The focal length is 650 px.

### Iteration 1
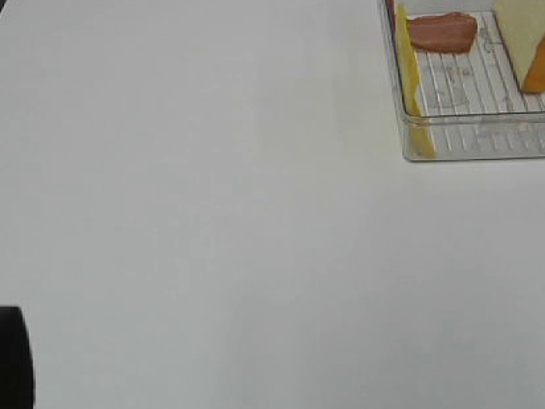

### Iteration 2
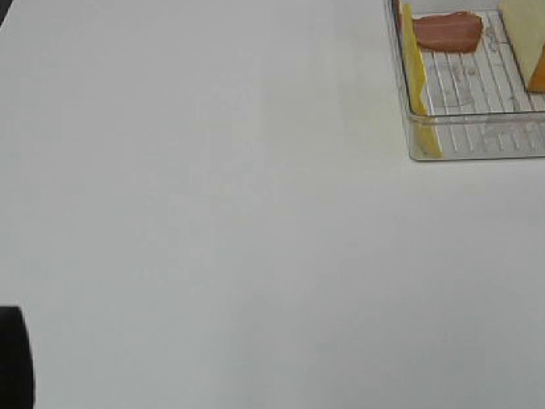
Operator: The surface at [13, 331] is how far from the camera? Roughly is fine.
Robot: 0.12 metres
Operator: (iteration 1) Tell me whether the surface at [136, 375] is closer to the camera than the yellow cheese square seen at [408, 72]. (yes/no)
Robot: yes
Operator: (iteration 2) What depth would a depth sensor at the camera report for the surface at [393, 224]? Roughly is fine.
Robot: 0.43 metres
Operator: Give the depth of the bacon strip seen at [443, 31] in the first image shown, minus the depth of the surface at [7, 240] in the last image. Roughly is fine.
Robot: 0.10 metres
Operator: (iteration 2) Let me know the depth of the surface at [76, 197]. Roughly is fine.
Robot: 0.46 metres
